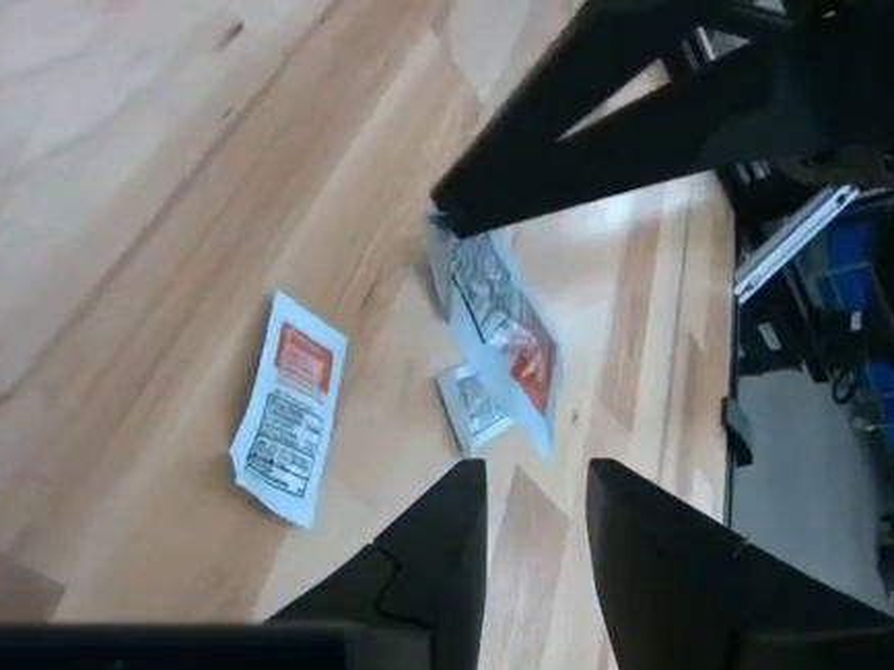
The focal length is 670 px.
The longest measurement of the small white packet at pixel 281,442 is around 6.0 cm.
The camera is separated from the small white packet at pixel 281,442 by 18.9 cm.
